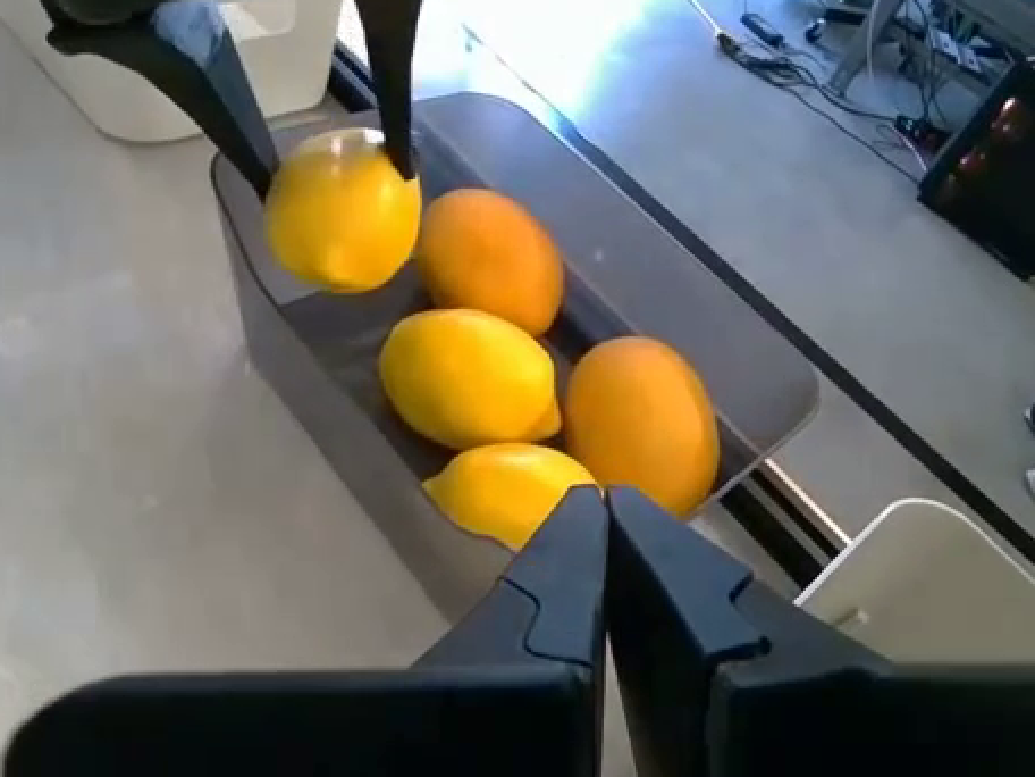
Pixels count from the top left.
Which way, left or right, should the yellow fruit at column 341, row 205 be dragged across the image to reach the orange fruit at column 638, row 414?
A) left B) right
B)
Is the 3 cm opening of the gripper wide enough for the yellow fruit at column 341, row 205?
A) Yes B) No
B)
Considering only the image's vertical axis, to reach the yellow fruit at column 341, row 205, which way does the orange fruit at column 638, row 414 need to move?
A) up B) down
A)
